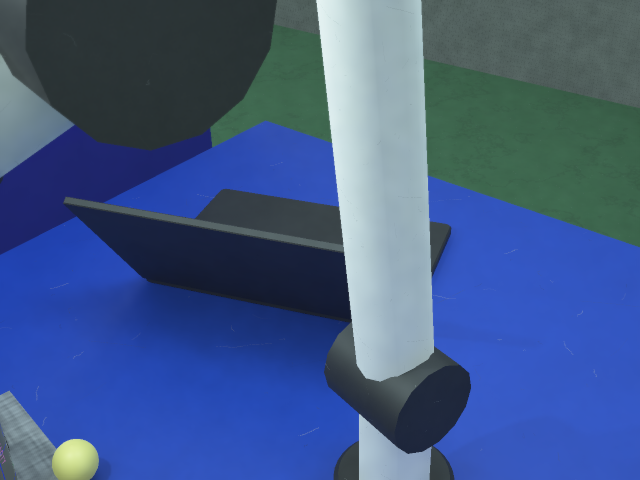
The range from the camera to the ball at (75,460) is 0.74 meters.
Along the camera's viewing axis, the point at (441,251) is 1.05 meters out.
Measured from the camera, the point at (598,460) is 0.77 meters away.
